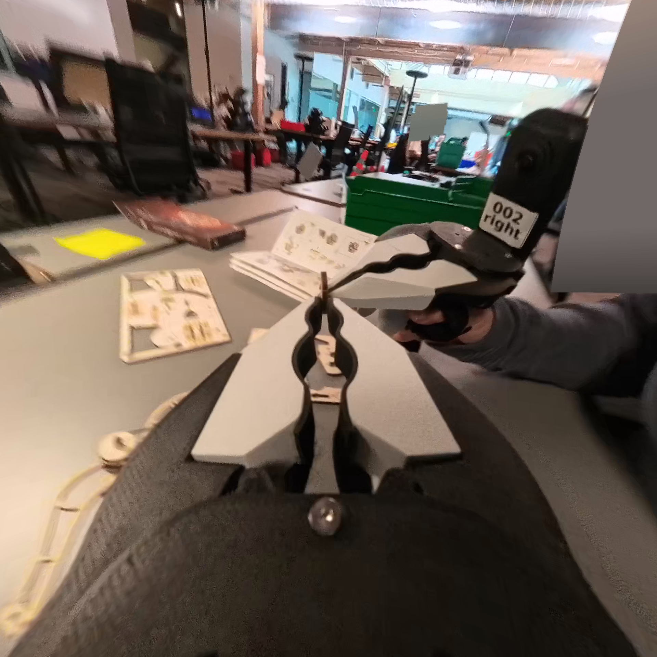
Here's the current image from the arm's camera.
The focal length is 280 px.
Prompt: Relative to the surface at 465,453, how far back does the surface at 360,171 sit?
Response: 368.3 cm farther.

Prompt: Relative to the surface at 647,561, how far back does the surface at 192,325 sit?
Response: 12.0 cm farther.

Prompt: Relative to the surface at 641,541, how far back does the surface at 421,165 sit?
Response: 373.4 cm farther.

Prompt: Kindly provide the distance between the surface at 421,165 and the surface at 192,325.
Response: ~453.6 cm

